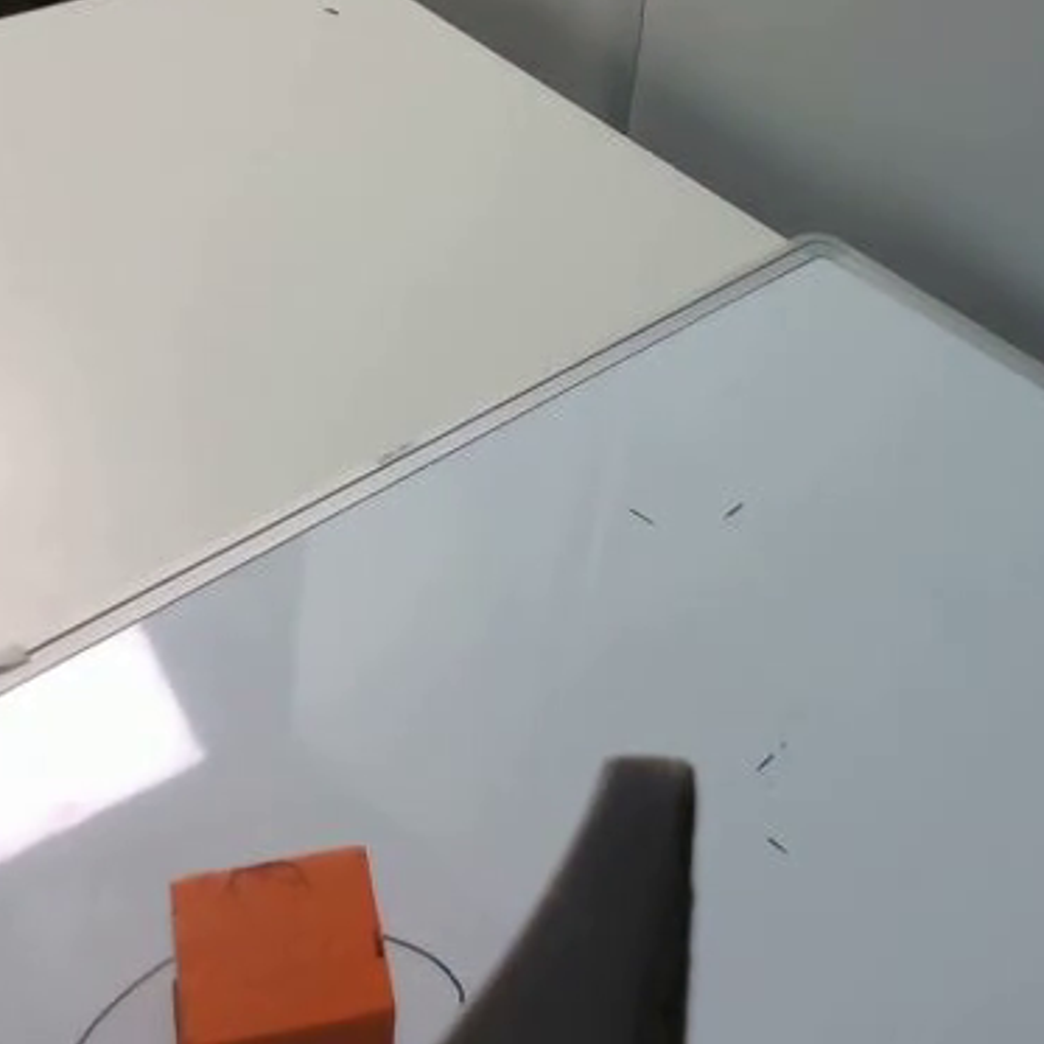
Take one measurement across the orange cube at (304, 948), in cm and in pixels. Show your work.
Real size: about 5.1 cm
Edges: (176, 953), (383, 946)
Size in pixels = sqrt((383 - 176)^2 + (953 - 946)^2) = 207 px
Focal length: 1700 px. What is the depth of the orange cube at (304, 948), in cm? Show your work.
Depth = focal length * real size / size in pixels = 1700 * 5.1 / 207 = 41.9 cm
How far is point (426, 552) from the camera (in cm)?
69.3
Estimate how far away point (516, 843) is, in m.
0.591
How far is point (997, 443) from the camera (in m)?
0.806
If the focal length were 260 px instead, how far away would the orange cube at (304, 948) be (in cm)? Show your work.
Depth = focal length * real size / size in pixels = 260 * 5.1 / 207 = 6.4 cm
